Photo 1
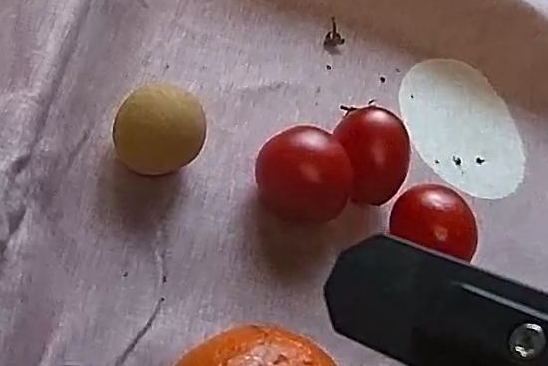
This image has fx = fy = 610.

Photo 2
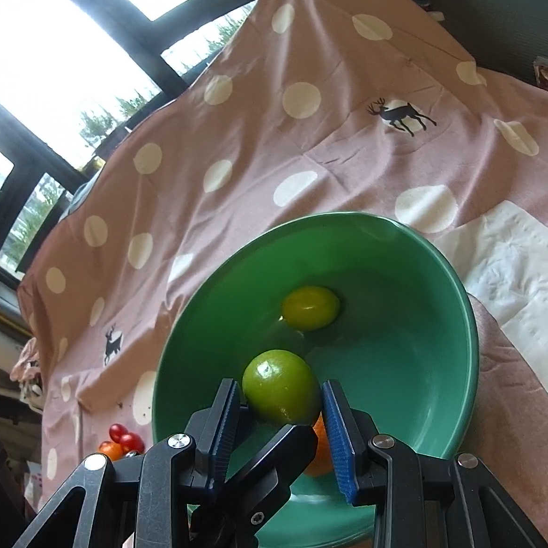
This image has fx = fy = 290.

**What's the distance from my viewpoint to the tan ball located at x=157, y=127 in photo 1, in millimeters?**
Somewhere near 161 mm.

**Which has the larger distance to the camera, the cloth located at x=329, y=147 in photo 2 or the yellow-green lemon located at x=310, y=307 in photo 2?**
I'd go with the cloth.

